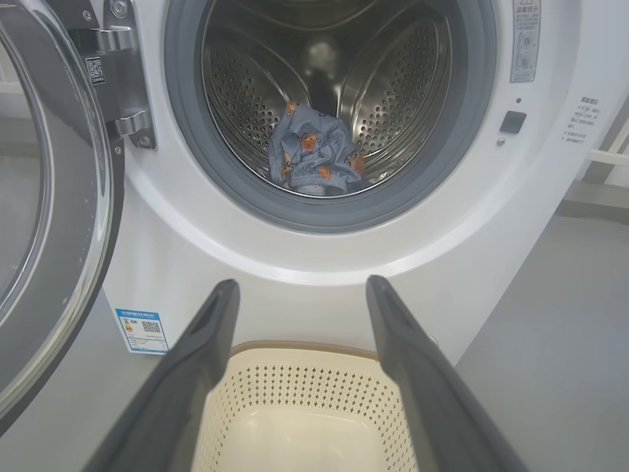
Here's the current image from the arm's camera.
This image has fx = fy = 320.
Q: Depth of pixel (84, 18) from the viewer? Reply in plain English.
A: Along the camera's viewing axis, pixel (84, 18) is 22.5 cm out.
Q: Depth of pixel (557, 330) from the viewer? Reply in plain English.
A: Along the camera's viewing axis, pixel (557, 330) is 71.8 cm out.
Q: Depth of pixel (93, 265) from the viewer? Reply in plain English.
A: Along the camera's viewing axis, pixel (93, 265) is 19.9 cm out.
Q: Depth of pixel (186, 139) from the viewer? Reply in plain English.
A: Along the camera's viewing axis, pixel (186, 139) is 33.8 cm out.
